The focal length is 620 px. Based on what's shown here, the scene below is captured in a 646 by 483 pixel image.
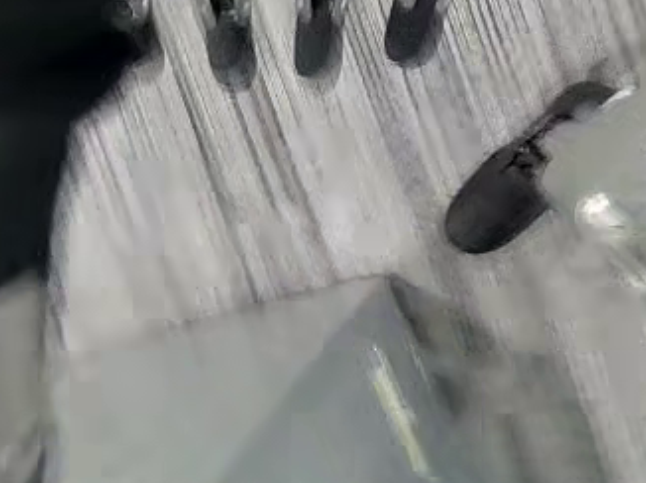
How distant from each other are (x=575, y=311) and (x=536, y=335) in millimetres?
42

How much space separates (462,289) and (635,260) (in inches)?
13.91

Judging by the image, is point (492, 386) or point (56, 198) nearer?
point (56, 198)

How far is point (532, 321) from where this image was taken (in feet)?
2.025

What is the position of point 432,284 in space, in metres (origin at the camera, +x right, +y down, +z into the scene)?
(0.106, 0.041, 0.631)

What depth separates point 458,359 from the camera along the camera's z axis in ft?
2.114

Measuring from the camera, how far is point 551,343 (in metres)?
0.619

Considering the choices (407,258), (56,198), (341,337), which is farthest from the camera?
(407,258)

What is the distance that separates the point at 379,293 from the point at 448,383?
0.403 ft

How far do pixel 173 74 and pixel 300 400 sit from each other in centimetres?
39.2

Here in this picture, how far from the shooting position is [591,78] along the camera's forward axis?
1.817 ft

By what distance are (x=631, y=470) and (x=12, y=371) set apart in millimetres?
687

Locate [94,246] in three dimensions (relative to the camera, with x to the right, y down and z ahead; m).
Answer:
(-0.271, 0.006, 0.714)

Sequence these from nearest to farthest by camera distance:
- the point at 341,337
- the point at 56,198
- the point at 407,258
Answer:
the point at 56,198 → the point at 341,337 → the point at 407,258

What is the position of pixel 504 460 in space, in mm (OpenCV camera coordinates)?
(180, 220, 662)

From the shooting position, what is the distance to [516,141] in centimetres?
57.0

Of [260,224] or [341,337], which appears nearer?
[341,337]

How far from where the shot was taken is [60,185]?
0.060m

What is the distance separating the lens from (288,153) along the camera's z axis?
63.0 cm

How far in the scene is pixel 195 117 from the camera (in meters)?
0.643

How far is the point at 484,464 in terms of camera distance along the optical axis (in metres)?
0.667

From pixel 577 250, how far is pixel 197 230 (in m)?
0.377

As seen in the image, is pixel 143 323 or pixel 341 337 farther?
pixel 143 323
